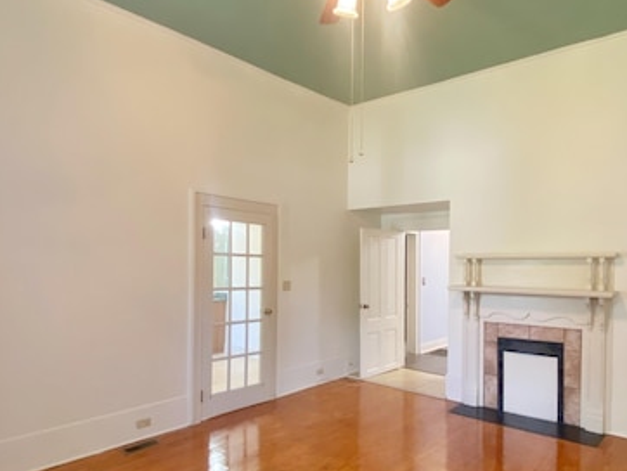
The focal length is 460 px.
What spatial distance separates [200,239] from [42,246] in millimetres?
1255

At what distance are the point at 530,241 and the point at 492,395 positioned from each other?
1571 mm

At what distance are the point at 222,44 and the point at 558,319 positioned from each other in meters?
3.98

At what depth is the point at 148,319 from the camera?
3971mm

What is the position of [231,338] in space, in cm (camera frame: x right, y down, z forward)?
(-80, 105, 459)

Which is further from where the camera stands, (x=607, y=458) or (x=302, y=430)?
(x=302, y=430)

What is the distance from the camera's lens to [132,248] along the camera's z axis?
12.9ft

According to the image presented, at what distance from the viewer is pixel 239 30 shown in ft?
13.8

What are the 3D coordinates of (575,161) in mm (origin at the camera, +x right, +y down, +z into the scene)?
(2408, -656, 4073)

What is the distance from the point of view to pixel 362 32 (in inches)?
167

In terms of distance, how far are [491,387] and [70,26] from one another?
4.70 meters

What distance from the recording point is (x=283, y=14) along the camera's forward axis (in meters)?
3.97

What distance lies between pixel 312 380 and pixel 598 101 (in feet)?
13.4

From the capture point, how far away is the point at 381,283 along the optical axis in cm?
614

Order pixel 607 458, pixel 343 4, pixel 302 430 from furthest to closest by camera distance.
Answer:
pixel 302 430, pixel 607 458, pixel 343 4

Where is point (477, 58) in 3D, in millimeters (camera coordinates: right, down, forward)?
(1599, -1683, 4479)

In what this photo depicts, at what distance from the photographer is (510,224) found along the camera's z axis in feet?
14.6

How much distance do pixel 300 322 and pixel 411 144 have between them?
7.96ft

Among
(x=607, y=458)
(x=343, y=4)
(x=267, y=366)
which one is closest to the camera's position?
(x=343, y=4)

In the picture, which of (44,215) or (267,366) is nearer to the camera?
(44,215)

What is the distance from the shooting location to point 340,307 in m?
5.76

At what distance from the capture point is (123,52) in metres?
3.97

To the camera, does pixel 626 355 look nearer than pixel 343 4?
No
